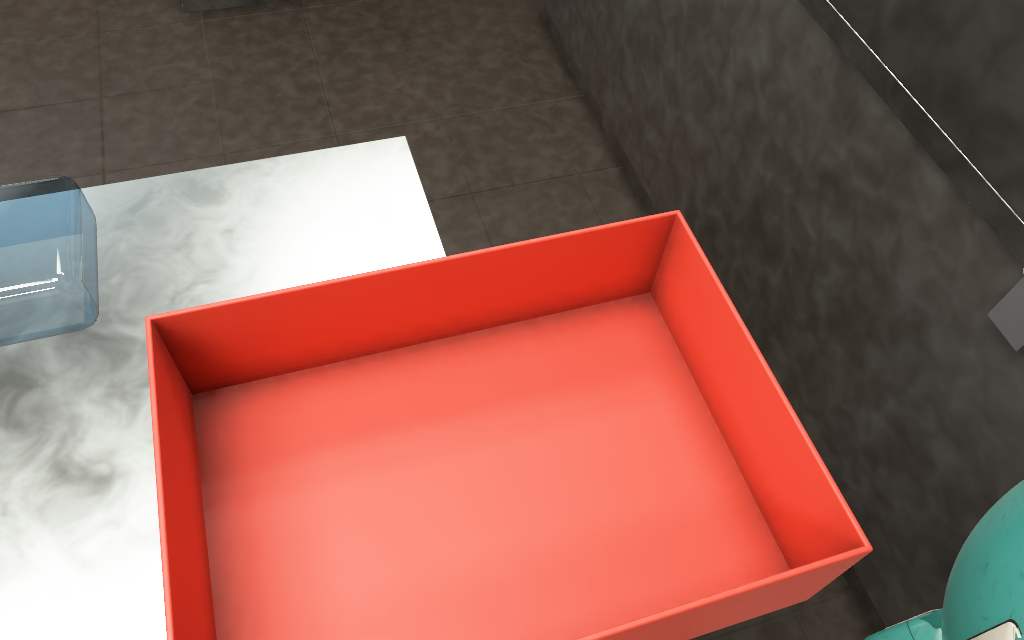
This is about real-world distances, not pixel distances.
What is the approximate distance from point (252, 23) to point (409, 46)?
491mm

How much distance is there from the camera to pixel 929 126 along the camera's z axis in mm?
1055

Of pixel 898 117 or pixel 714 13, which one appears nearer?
pixel 898 117

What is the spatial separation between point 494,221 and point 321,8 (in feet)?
3.375

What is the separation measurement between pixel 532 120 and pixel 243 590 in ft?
5.970

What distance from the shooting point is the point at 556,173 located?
2.143m

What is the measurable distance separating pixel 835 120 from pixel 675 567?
0.860 metres

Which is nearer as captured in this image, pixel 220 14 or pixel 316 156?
pixel 316 156

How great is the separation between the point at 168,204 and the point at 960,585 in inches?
33.44

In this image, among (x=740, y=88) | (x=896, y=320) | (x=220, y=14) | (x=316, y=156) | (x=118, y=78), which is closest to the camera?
(x=316, y=156)

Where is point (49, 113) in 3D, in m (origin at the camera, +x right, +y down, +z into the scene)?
(-1.258, -0.562, 2.151)

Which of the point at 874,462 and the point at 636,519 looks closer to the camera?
the point at 636,519

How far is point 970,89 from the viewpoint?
0.980m

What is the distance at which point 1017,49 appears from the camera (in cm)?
90.7

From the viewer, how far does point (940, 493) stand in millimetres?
1199

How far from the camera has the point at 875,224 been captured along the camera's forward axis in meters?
1.210

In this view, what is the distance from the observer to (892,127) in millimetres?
1133

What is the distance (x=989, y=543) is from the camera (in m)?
0.588

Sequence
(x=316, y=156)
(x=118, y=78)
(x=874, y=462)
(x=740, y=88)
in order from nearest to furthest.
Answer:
(x=316, y=156), (x=874, y=462), (x=740, y=88), (x=118, y=78)

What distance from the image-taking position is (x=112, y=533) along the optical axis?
668 mm

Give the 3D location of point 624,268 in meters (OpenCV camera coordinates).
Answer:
(0.113, -0.052, 0.792)

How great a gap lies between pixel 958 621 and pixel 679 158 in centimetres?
130.8

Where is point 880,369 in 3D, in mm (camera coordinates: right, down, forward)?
(593, 80, 1271)
